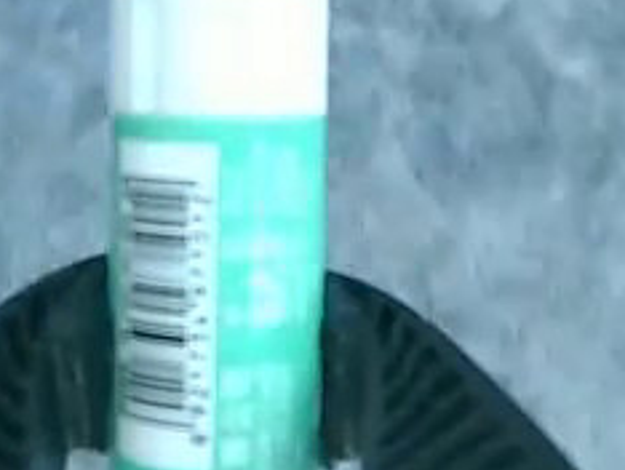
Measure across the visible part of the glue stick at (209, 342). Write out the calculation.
Real span ≈ 2.0 cm
Opposite edges: (115, 342), (318, 344)
Span in pixels = sqrt((318 - 115)^2 + (344 - 342)^2) = 203 px
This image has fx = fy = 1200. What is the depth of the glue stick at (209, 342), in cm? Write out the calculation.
Depth = focal length * real span / span in pixels = 1200 * 2.0 / 203 = 11.8 cm
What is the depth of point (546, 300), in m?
0.178
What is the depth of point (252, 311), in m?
0.113
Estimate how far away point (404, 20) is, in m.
0.167
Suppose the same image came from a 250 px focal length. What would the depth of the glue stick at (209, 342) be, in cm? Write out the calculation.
Depth = focal length * real span / span in pixels = 250 * 2.0 / 203 = 2.5 cm
